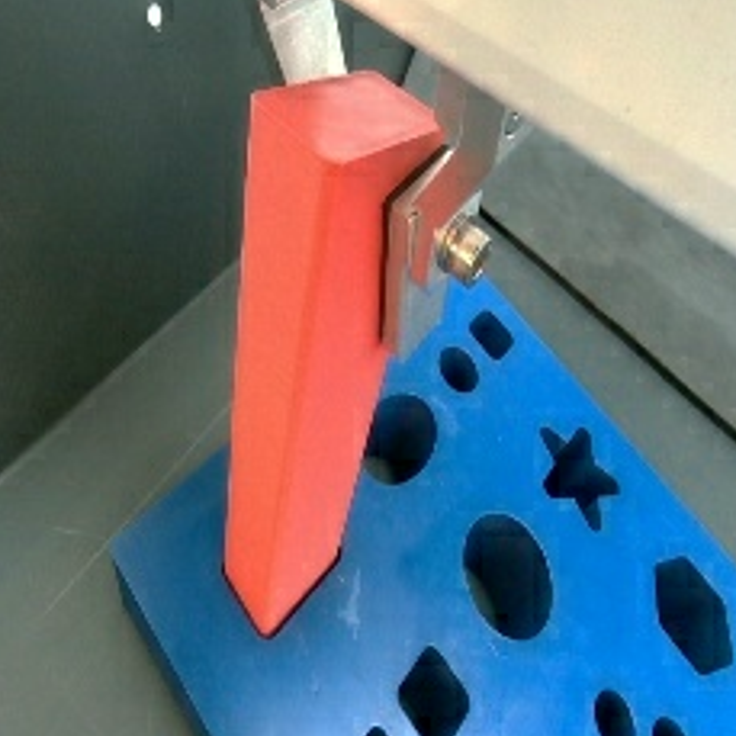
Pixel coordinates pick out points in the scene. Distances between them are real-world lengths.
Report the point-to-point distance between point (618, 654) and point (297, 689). Around 5.4 inches
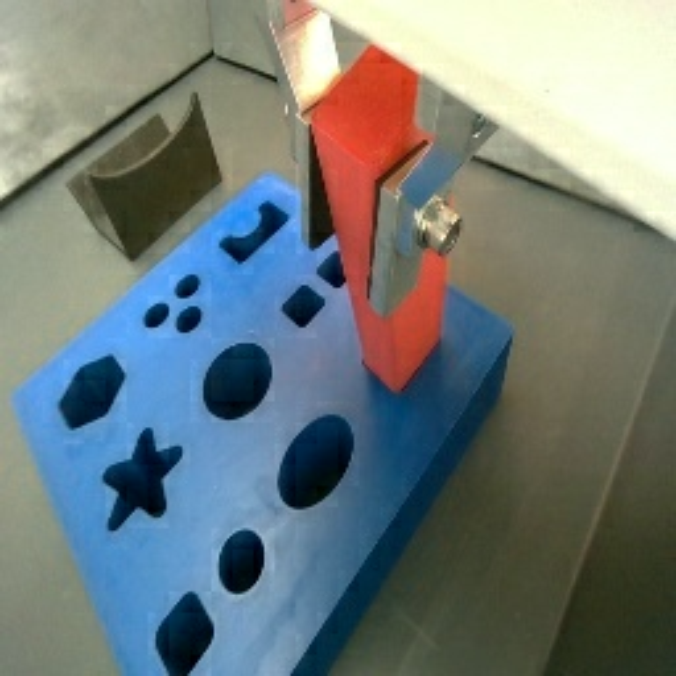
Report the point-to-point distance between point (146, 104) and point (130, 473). Around 19.5 inches
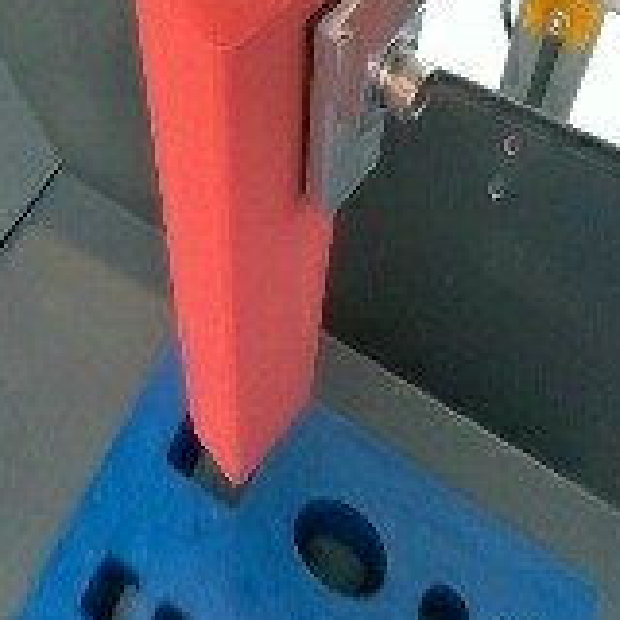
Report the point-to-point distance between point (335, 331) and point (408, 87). Around 11.1 inches
